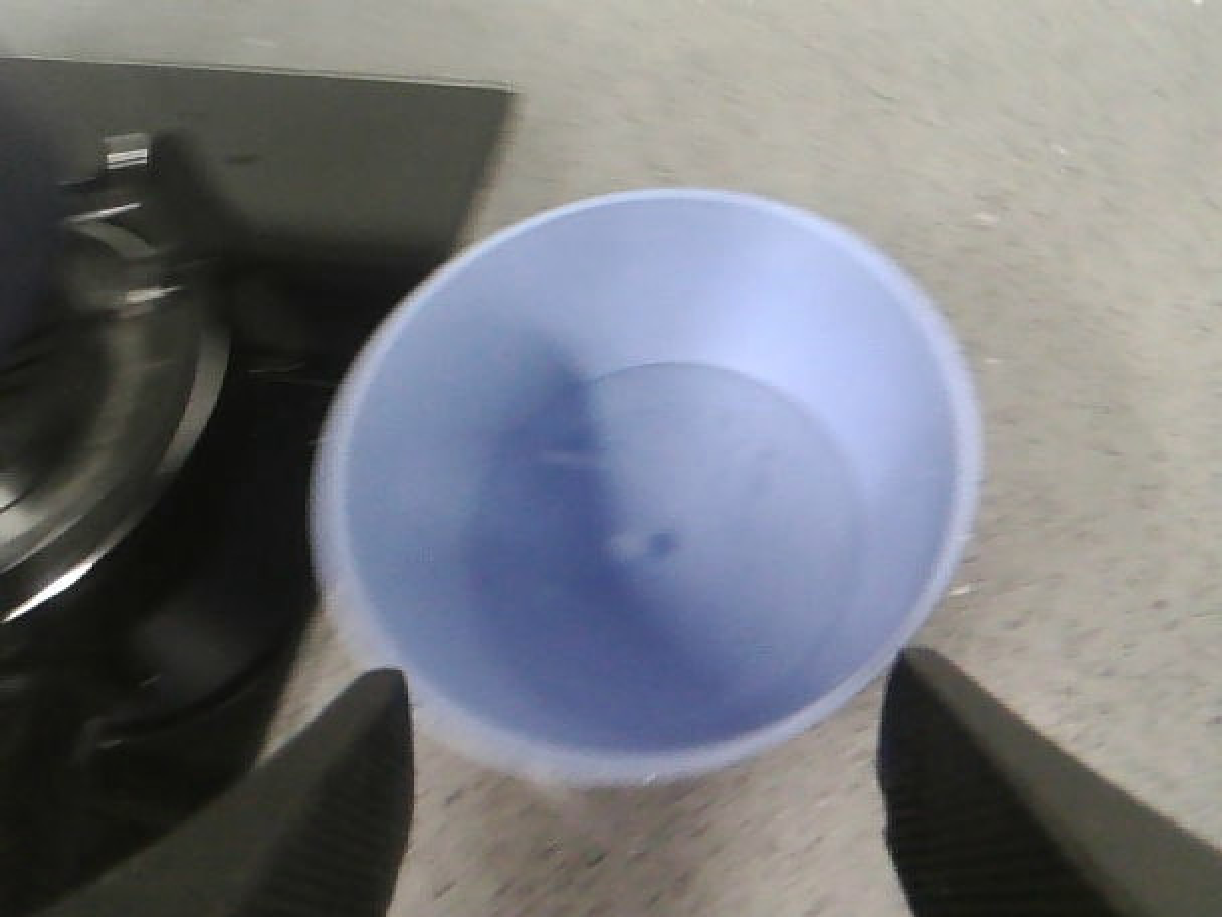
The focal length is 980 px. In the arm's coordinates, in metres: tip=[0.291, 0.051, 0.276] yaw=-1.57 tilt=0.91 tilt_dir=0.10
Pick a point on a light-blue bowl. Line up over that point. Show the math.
Light-blue bowl: at (646, 487)
Going straight down, the gripper lands at: (737, 898)
Offset right in the image ≈ -0.017 m
Offset up in the image ≈ 0.108 m
Image right, in the arm's axes = (cos(yaw), sin(yaw)) = (cos(-1.57), sin(-1.57)) = (0.001, -1.000)
Image up, in the arm's axes = (-sin(yaw), cos(yaw)) = (1.000, 0.001)
Move = offset right × image right + offset up × image up = -0.017 × (0.001, -1.000) + 0.108 × (1.000, 0.001) = (0.108, 0.017) m
Goal = tip + move = (0.291, 0.051) + (0.108, 0.017) = (0.399, 0.068) m
Distance to move = √(0.108² + 0.017²) = 0.109 m
Lined up before the move (within 0.02 m)? 0.109 ≥ 0.02, so no
